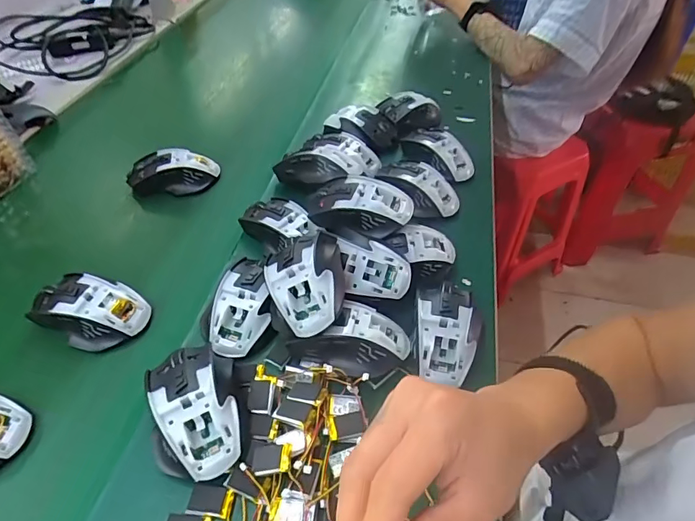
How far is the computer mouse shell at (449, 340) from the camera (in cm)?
42.9
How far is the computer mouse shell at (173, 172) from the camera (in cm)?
60.8
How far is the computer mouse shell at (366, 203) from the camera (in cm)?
49.1
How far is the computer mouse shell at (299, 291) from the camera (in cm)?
42.0
